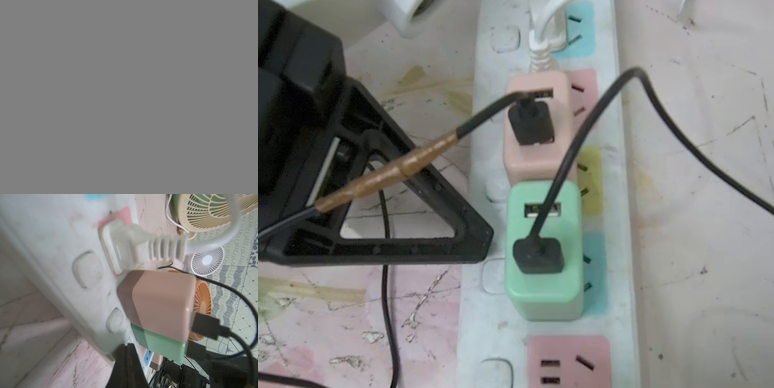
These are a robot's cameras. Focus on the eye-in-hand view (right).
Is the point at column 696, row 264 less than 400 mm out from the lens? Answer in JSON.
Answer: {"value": true}
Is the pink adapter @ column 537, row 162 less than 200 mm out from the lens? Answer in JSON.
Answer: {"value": true}
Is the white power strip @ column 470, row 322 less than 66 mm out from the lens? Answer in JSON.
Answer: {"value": false}
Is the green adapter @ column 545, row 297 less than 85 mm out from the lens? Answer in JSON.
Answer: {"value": false}
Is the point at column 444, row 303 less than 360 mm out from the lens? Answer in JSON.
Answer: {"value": true}
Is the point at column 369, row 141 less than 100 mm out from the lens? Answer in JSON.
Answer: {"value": false}
